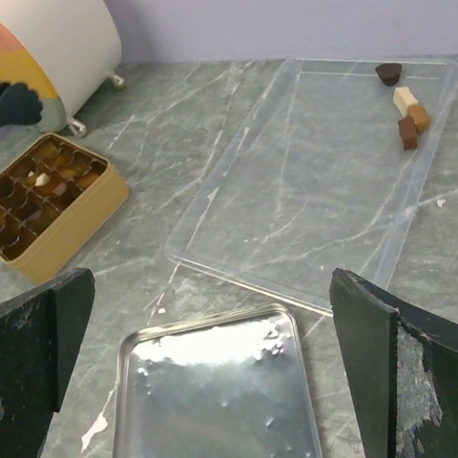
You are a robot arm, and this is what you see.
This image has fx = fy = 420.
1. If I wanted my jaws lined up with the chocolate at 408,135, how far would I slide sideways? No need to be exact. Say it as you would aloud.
Right two hundred eleven millimetres.
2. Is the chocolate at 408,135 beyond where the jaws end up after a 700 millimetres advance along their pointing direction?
No.
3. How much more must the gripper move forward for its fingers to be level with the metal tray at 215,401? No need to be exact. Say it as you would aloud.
Forty millimetres.
